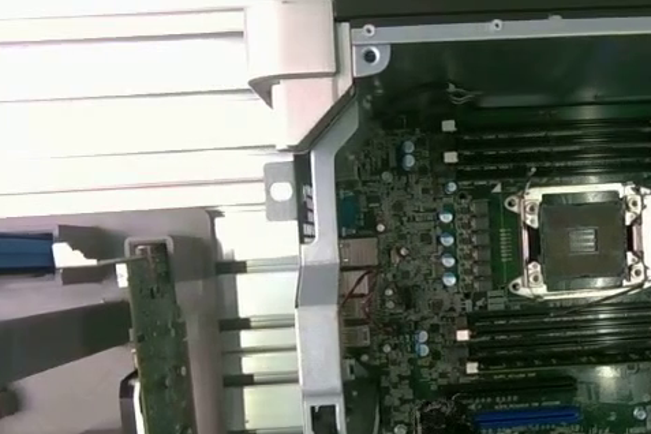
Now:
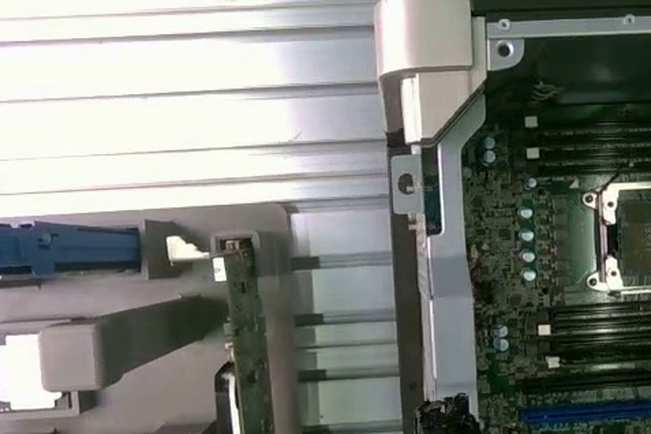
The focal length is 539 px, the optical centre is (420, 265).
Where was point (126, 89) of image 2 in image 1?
[49, 93]
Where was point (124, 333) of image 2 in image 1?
[13, 340]
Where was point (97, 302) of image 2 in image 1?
[16, 305]
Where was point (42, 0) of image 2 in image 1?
out of view
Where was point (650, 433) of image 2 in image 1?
out of view
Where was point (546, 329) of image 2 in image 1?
[464, 334]
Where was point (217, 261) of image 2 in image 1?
[120, 267]
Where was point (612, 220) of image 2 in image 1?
[534, 224]
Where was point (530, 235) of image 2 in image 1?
[450, 239]
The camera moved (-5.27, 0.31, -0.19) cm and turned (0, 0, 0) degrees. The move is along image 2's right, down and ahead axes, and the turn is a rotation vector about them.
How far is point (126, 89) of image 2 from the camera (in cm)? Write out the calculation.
Match in image 1: (49, 93)
Lens distortion: small
Without the rotation = (49, 93) rotated by (0, 0, 0) degrees = (49, 93)
Disparity in x = 49 − 126 = -77 px
Pixels from centre = 49 − 420 = -371 px
Depth = (focal length × move right − pixels from centre × move ahead) ÷ disparity = (539 × (-5.27) − (-371) × (-0.19)) ÷ (-77) = (-2840.53 − 70.49) ÷ (-77) = -2911.02 ÷ (-77) = 37.8 cm
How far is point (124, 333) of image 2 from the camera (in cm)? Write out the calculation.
Match in image 1: (13, 340)
Lens distortion: too large to triangulate
Depth by eye ≈ 25.5 cm
